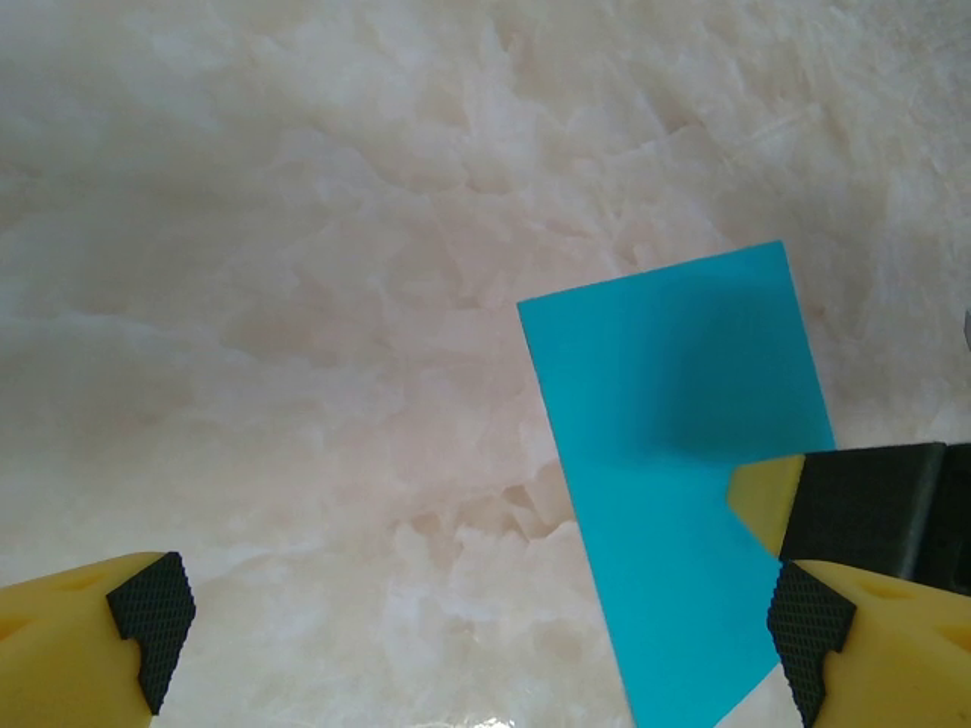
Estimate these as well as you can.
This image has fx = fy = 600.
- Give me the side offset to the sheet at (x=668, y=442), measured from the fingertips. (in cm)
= 8.1 right
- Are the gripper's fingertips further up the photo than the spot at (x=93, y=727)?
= yes
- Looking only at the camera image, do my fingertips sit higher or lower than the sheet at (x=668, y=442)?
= lower
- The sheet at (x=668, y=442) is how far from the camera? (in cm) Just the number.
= 25.6
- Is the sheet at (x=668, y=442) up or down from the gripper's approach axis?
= down
